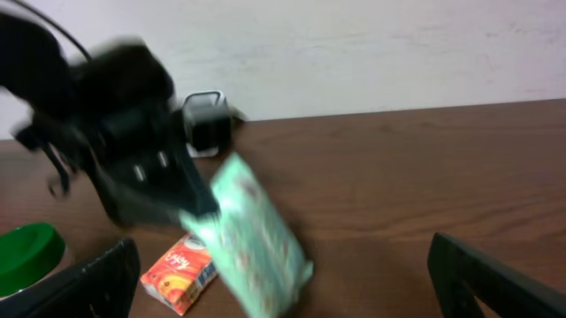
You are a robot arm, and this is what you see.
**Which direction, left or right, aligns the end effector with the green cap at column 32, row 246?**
Going by the photo, left.

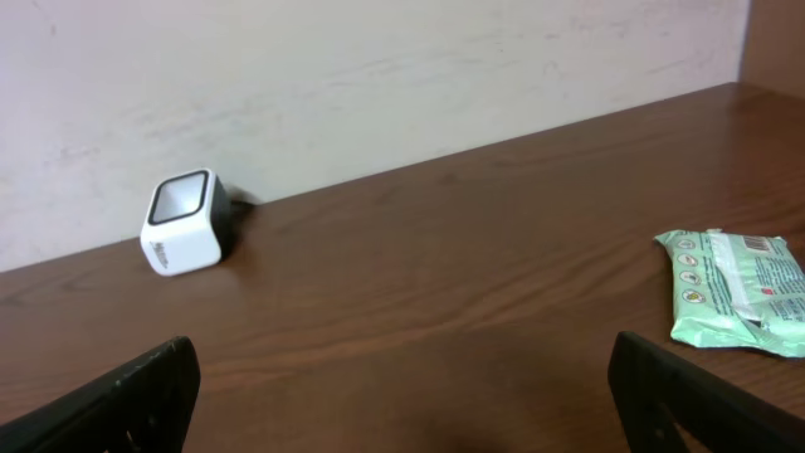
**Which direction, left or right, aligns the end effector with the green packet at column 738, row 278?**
Going by the photo, right.

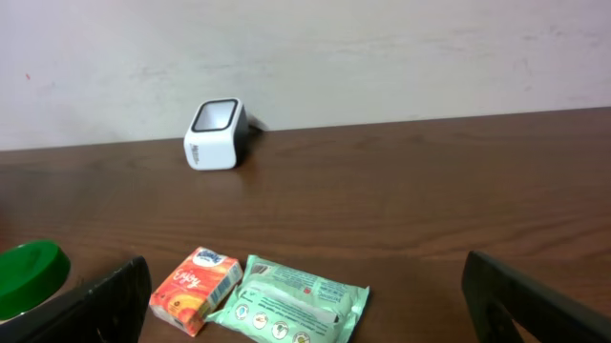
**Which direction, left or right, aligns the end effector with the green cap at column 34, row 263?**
Going by the photo, left.

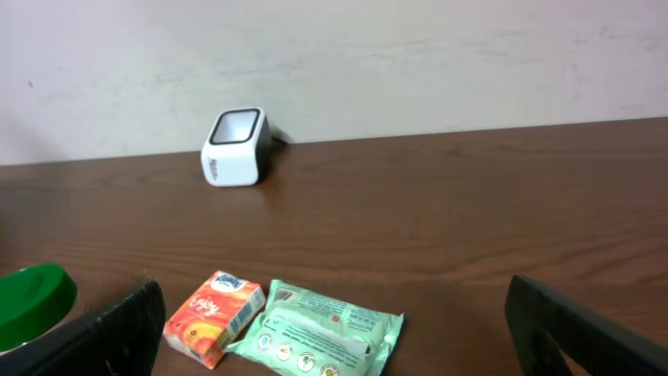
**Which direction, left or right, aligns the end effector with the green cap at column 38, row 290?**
Going by the photo, left.

